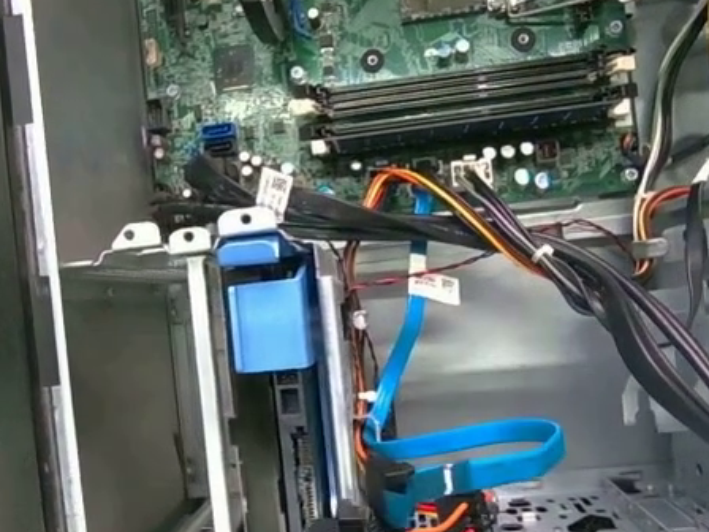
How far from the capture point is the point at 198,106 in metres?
0.329

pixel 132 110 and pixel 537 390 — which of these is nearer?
pixel 132 110

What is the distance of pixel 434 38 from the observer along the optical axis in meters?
0.327

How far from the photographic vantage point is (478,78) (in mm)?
318

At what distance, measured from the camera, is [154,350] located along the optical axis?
1.016 ft

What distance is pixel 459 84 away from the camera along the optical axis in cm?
31.8

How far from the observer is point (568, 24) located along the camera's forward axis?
1.062ft

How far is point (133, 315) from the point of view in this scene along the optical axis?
286 millimetres

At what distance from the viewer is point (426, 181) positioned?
11.00 inches

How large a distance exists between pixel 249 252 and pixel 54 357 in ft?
0.211

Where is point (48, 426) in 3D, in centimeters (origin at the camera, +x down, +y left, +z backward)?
(4.6, 8.8, -17.3)

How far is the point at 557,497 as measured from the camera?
0.318 meters

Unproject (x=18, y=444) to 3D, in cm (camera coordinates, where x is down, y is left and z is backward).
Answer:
(5.0, 9.5, -16.8)

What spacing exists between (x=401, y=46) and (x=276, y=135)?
77 mm

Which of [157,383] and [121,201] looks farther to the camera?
[157,383]

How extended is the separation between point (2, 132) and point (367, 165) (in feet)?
0.603

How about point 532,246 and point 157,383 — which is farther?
point 157,383

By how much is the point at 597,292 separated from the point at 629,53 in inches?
5.08

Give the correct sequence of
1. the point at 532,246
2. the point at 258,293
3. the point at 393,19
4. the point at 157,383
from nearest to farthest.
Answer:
1. the point at 258,293
2. the point at 532,246
3. the point at 157,383
4. the point at 393,19

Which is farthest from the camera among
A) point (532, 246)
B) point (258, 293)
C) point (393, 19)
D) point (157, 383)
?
point (393, 19)

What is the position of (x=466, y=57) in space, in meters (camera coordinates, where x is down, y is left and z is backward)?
(-0.104, -0.055, -0.326)

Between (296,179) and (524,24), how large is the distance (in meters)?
0.137

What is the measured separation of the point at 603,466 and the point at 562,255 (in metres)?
0.133
